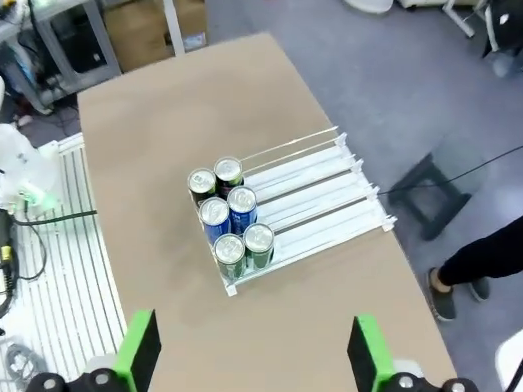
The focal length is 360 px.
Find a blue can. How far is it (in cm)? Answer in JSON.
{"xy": [214, 209], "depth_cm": 61.8}
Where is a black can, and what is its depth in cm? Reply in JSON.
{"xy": [227, 169], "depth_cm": 66.8}
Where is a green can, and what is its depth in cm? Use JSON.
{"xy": [259, 234], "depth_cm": 60.3}
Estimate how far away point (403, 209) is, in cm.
173.6
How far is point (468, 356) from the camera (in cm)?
146.6
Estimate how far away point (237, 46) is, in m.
0.964
